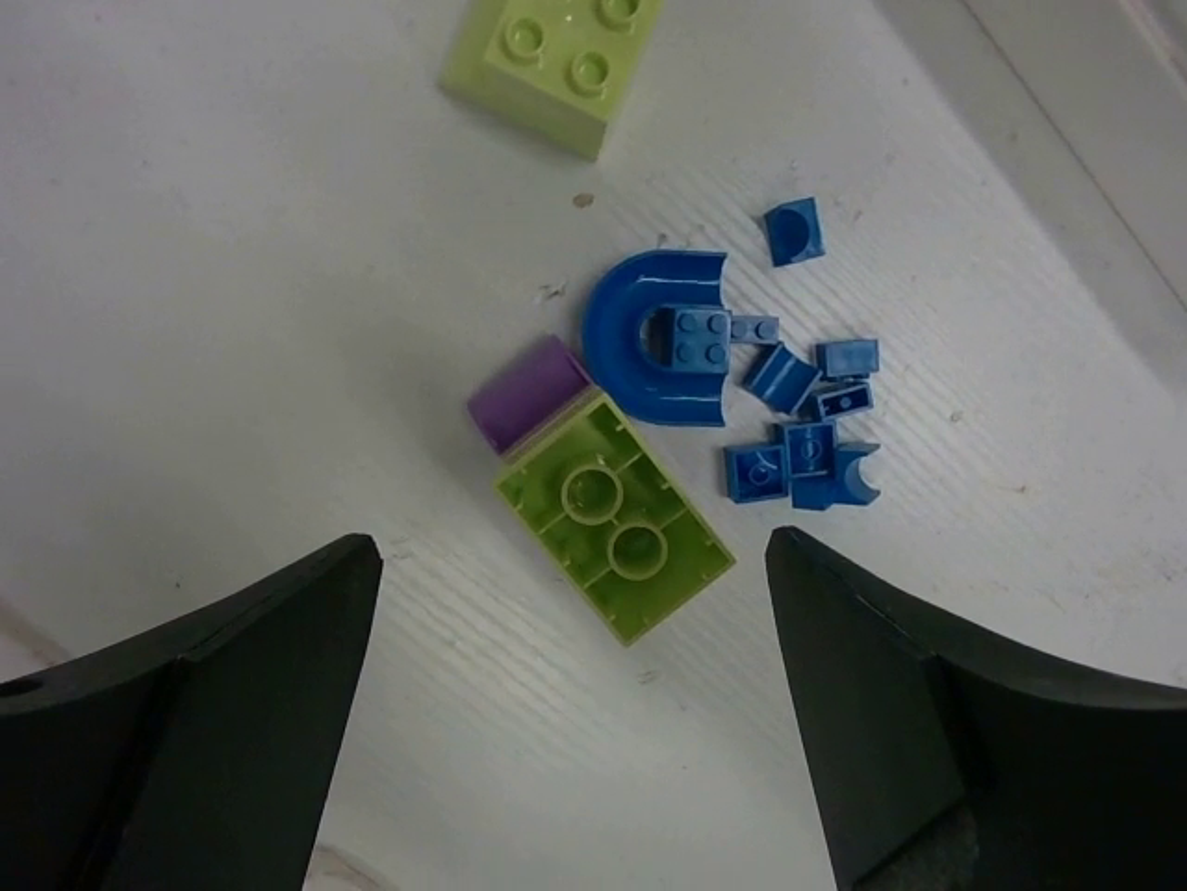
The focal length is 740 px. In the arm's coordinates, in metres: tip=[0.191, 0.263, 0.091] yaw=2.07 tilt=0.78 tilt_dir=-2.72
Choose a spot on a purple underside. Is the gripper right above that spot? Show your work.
Purple underside: at (542, 381)
Spot straight below the gripper: (569, 532)
Gap right in the image ~ -0.006 m
Gap up in the image ~ 0.034 m
Image right, in the arm's axes = (cos(yaw), sin(yaw)) = (cos(2.07), sin(2.07)) = (-0.479, 0.878)
Image up, in the arm's axes = (-sin(yaw), cos(yaw)) = (-0.878, -0.479)
Move = gap right * image right + gap up * image up = -0.006 * (-0.479, 0.878) + 0.034 * (-0.878, -0.479) = (-0.027, -0.022) m
Goal = tip + move = (0.191, 0.263) + (-0.027, -0.022) = (0.164, 0.241) m
Distance to move = sqrt((-0.027)**2 + (-0.022)**2) = 0.035 m
Lined up (within 0.02 m)? 0.035 >= 0.02, so no
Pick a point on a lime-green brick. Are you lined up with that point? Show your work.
Lime-green brick: at (546, 64)
Spot straight below the gripper: (569, 532)
Gap right in the image ~ -0.003 m
Gap up in the image ~ 0.104 m
Image right, in the arm's axes = (cos(yaw), sin(yaw)) = (cos(2.07), sin(2.07)) = (-0.479, 0.878)
Image up, in the arm's axes = (-sin(yaw), cos(yaw)) = (-0.878, -0.479)
Move = gap right * image right + gap up * image up = -0.003 * (-0.479, 0.878) + 0.104 * (-0.878, -0.479) = (-0.090, -0.052) m
Goal = tip + move = (0.191, 0.263) + (-0.090, -0.052) = (0.101, 0.211) m
Distance to move = sqrt((-0.090)**2 + (-0.052)**2) = 0.104 m
Lined up (within 0.02 m)? 0.104 >= 0.02, so no
